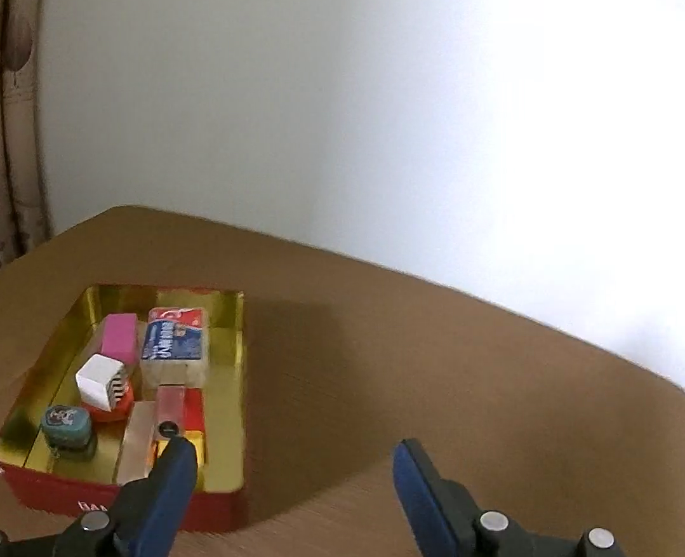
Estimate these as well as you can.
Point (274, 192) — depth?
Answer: Roughly 0.645 metres
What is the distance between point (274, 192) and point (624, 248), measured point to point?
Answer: Roughly 0.595 metres
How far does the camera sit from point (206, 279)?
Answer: Roughly 0.512 metres
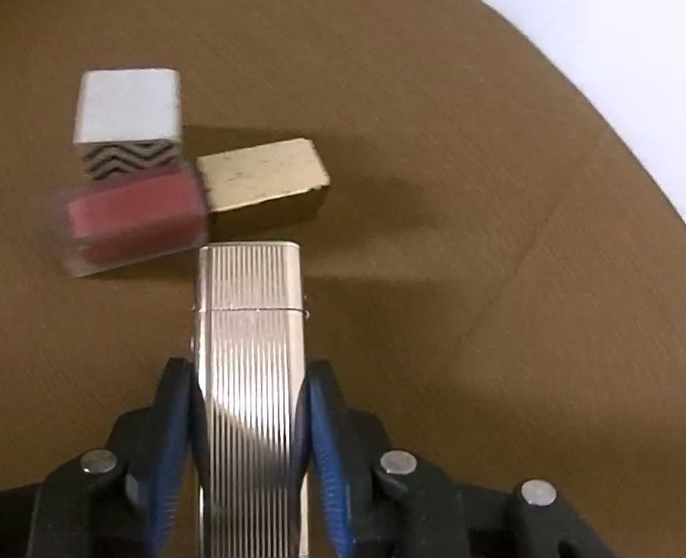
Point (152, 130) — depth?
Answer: Roughly 0.109 metres
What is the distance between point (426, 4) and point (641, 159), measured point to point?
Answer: Roughly 0.168 metres
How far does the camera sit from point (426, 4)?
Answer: Roughly 0.234 metres
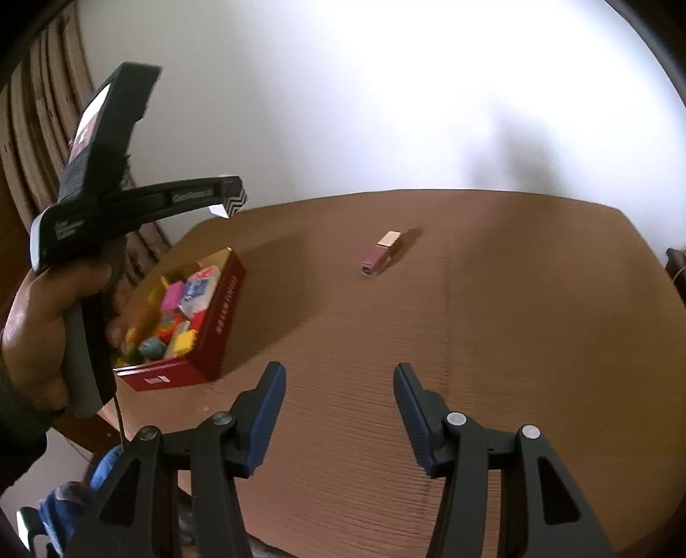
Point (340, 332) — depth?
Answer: Roughly 0.300 metres
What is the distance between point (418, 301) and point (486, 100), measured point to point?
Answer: Roughly 0.416 metres
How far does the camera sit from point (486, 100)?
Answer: Roughly 0.331 metres
